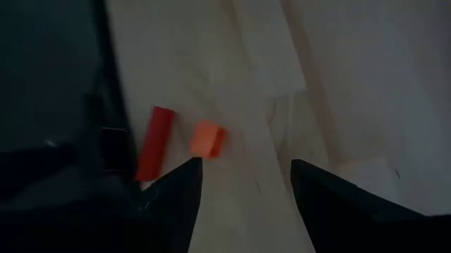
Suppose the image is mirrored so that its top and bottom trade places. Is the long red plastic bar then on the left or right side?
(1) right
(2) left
2
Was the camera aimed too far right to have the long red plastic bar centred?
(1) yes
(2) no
1
